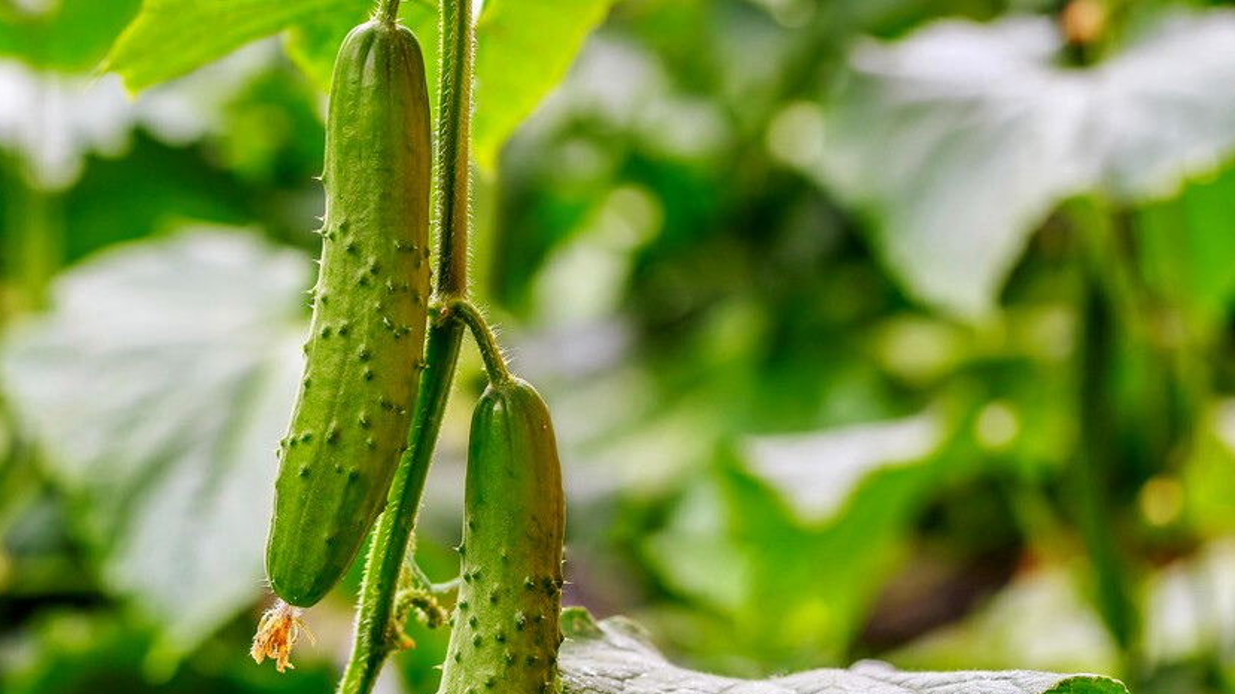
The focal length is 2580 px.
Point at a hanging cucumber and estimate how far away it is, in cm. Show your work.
Location: (358, 313)
Edge pixels: (309, 603), (395, 24)
Size in the image = sqrt((395 - 309)^2 + (603 - 24)^2) = 585 px
Actual size ≈ 10.2 cm
Depth = focal length * actual size / size in the image = 2580 * 10.2 / 585 = 45.0 cm
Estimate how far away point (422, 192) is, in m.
0.454
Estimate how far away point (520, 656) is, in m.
0.450
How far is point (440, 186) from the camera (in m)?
0.465
